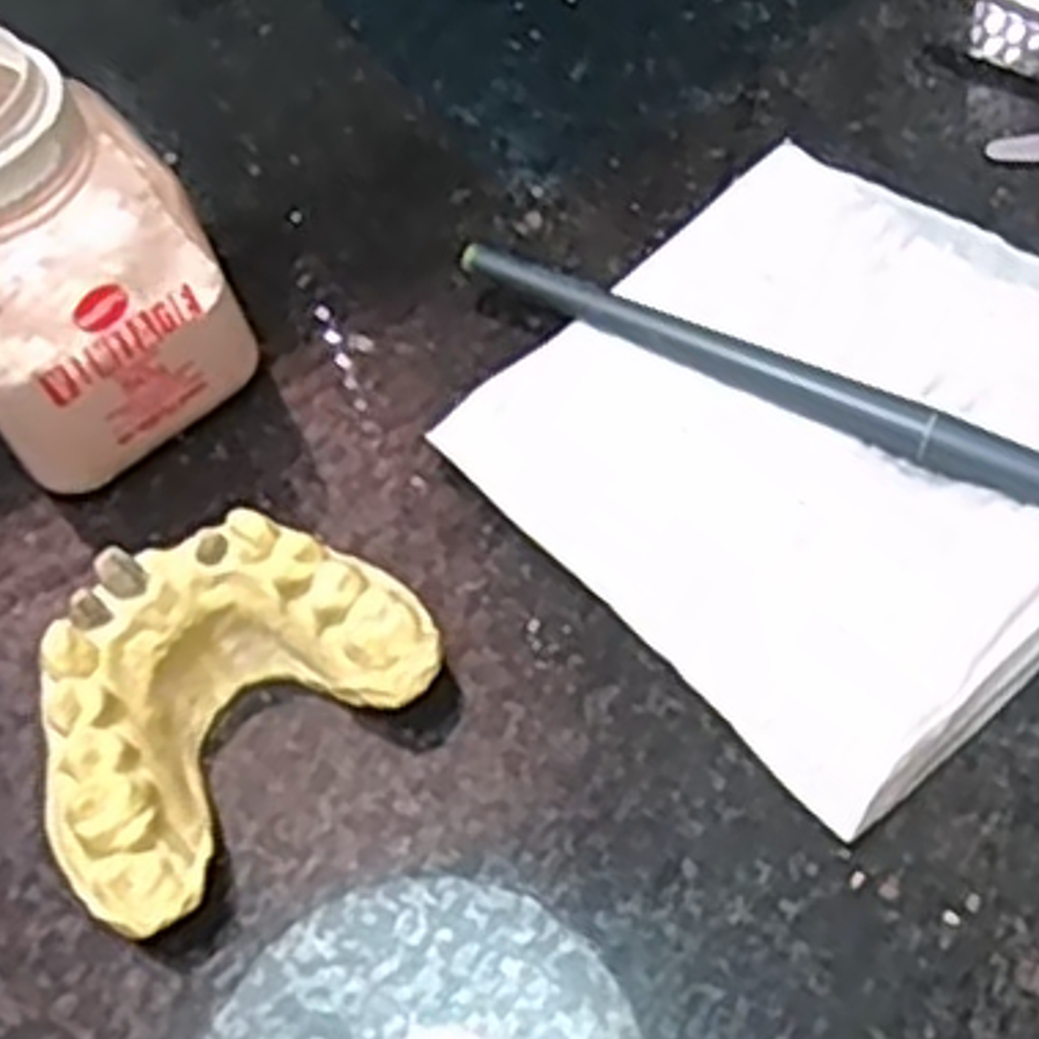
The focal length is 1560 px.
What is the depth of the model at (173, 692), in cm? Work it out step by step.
Edges: (70, 892), (403, 583)
Physical size: about 6.3 cm
Apparent size = sqrt((403 - 70)^2 + (892 - 583)^2) = 454 px
Distance = focal length * physical size / apparent size = 1560 * 6.3 / 454 = 21.6 cm
